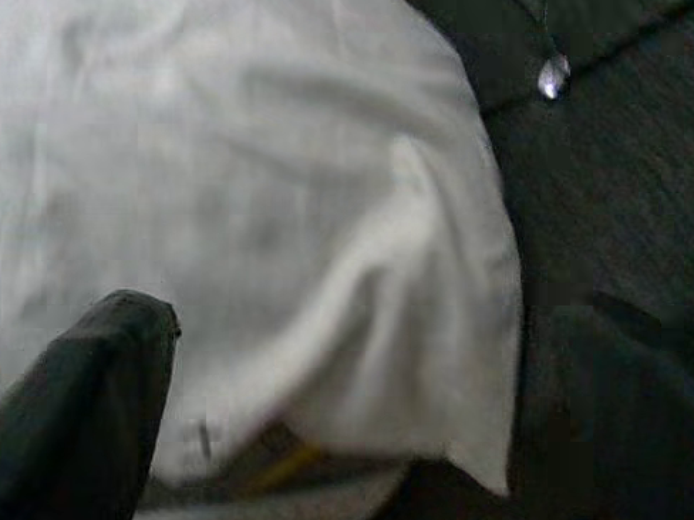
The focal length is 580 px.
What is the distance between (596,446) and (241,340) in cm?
15.9

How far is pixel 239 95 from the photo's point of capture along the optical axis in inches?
8.62

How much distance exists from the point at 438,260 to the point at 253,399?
0.305ft

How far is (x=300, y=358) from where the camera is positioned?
0.230m

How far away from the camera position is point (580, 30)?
27.7cm

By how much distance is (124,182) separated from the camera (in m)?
0.206

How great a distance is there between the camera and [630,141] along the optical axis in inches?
9.76

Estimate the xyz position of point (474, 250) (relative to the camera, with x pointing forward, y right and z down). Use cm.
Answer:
(24.2, 5.2, -0.4)

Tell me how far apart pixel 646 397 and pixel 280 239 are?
16.3cm

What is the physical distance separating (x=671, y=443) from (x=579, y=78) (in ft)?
0.787

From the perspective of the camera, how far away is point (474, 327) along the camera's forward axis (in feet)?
0.809

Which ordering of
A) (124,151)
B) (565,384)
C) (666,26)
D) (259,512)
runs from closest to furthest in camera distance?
(565,384) < (124,151) < (666,26) < (259,512)

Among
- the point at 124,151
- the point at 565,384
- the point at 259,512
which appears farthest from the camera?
the point at 259,512

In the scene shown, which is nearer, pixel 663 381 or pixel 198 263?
pixel 663 381

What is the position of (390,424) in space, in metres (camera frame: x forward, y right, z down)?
(0.259, 0.019, 0.074)

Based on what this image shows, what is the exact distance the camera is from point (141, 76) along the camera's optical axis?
8.41 inches

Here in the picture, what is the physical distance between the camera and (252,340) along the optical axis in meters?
0.228

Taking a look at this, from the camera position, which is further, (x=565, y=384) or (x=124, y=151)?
(x=124, y=151)

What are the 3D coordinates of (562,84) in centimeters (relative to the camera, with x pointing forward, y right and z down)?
(28.4, 10.3, -8.4)

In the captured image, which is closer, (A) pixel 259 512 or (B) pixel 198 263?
(B) pixel 198 263

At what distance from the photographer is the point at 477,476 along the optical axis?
288 mm

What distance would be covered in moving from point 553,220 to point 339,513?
242 mm

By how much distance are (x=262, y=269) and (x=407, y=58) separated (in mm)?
117
